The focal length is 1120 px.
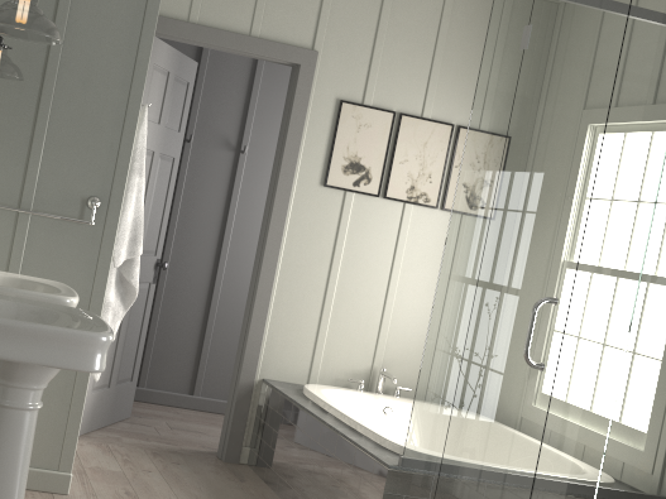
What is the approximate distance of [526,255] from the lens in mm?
3778

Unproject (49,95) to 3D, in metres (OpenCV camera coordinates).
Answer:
(-1.14, -0.63, 4.40)

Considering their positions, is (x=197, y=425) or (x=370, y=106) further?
(x=197, y=425)

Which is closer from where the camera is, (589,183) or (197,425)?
(589,183)

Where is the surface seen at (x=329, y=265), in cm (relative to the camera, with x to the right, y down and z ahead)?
(-3, 9, 598)

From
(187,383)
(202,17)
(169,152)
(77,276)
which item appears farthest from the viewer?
(187,383)

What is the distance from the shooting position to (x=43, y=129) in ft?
14.5

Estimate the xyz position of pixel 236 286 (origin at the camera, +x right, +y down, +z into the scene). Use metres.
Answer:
(-0.62, 0.24, 7.17)

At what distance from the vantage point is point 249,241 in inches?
282

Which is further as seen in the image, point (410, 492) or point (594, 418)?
point (410, 492)

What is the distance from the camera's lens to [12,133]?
4376 millimetres

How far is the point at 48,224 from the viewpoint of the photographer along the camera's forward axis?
4.46m

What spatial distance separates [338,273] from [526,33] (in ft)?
7.34

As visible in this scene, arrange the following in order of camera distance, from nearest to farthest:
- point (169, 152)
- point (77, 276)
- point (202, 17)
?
point (77, 276)
point (202, 17)
point (169, 152)

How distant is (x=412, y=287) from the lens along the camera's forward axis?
6147 mm

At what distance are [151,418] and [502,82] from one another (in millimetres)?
3336

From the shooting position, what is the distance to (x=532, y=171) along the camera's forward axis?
3835 millimetres

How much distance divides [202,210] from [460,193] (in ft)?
10.0

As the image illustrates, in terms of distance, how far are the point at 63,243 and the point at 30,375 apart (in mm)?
1494

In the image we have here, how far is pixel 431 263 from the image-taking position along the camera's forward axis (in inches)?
243

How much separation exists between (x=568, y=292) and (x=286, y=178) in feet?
8.35

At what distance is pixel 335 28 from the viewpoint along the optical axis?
231 inches

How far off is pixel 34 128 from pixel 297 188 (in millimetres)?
1801
